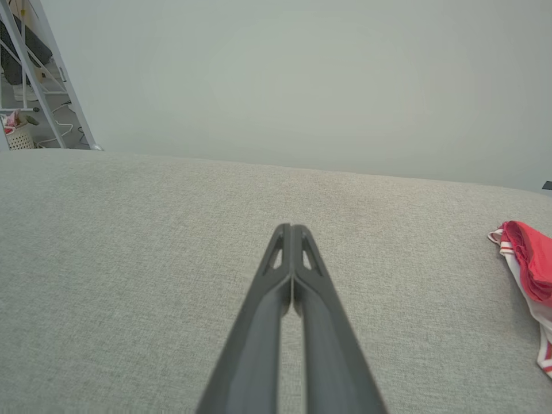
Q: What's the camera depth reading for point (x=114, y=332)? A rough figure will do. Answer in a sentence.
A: The depth of point (x=114, y=332) is 225 mm.
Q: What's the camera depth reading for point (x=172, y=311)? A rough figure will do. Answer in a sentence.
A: The depth of point (x=172, y=311) is 237 mm.
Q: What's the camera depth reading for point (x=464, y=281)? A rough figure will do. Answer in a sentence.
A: The depth of point (x=464, y=281) is 259 mm.
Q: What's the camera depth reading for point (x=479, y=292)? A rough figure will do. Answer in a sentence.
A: The depth of point (x=479, y=292) is 249 mm.
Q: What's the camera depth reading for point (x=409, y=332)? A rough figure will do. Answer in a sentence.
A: The depth of point (x=409, y=332) is 220 mm.
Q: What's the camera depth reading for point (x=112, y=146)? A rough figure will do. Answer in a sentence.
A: The depth of point (x=112, y=146) is 819 mm.
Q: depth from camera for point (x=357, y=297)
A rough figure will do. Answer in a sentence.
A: Judging by eye, point (x=357, y=297) is 245 mm from the camera.
